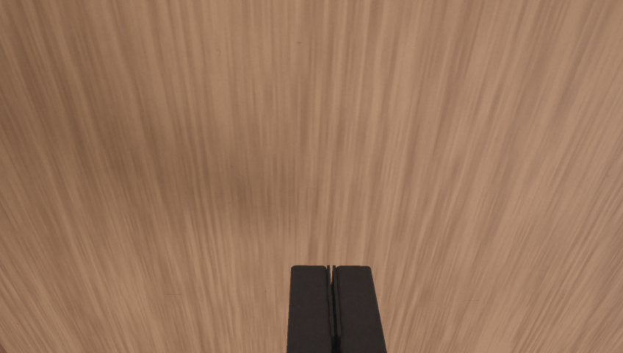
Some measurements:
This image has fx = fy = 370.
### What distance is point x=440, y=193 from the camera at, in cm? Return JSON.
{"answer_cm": 16.9}

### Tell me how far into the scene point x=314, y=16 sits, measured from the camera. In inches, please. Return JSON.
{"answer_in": 5.1}

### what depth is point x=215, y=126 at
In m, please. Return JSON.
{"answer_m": 0.151}

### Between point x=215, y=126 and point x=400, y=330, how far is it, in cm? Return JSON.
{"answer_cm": 16.3}

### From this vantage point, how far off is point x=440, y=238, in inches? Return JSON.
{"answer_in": 7.2}

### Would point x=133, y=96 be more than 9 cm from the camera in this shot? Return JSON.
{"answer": true}

